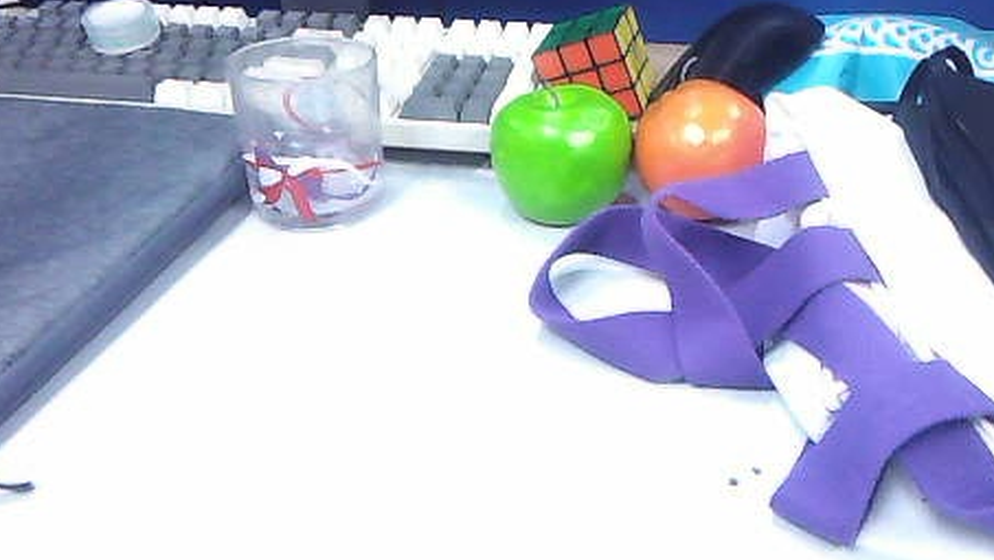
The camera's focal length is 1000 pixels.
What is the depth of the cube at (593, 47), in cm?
64.5
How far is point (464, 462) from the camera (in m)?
0.388
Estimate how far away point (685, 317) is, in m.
0.431
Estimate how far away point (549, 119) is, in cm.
53.6
